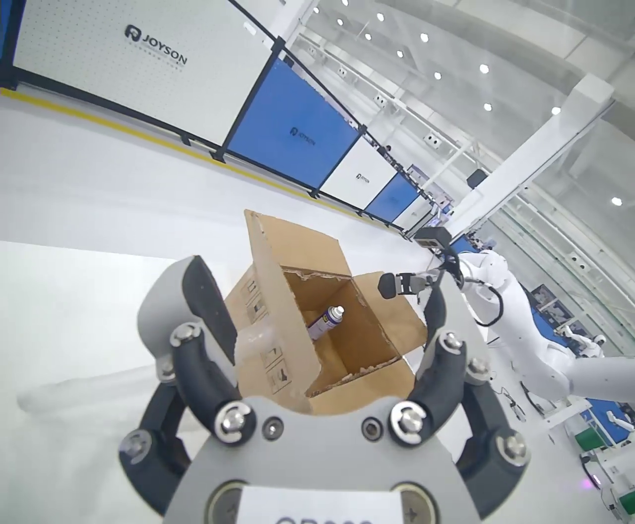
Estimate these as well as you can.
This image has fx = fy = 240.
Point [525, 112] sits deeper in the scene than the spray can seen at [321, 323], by 4.29 m.
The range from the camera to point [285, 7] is 4.44 m.
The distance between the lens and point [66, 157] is 1.21 m.
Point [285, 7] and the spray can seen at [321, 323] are 6.58 m apart.
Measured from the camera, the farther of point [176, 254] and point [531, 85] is point [531, 85].
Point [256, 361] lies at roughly 0.37 m from the camera.
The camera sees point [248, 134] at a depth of 2.26 m.
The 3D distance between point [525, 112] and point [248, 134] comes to 6.15 m.
